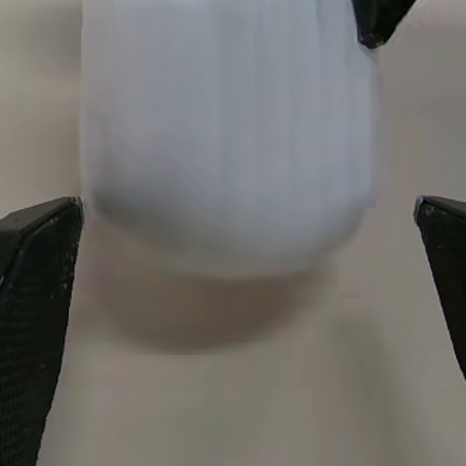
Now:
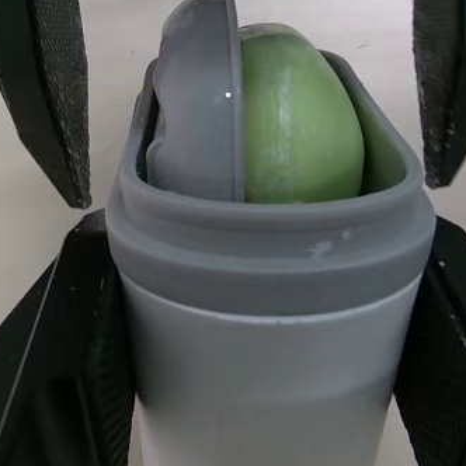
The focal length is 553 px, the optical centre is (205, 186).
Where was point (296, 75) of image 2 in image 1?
out of view
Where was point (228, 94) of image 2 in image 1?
out of view
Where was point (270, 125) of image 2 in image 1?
out of view
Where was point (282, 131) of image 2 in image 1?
out of view
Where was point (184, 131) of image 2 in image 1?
out of view
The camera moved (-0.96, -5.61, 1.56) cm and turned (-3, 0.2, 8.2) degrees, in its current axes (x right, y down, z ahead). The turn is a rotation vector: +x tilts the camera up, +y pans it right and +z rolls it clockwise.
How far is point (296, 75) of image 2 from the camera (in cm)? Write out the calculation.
Same point in image 1: out of view, so can't triangulate
Depth ≈ 7.1 cm
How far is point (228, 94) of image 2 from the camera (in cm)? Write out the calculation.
Same point in image 1: out of view, so can't triangulate
Depth ≈ 6.8 cm
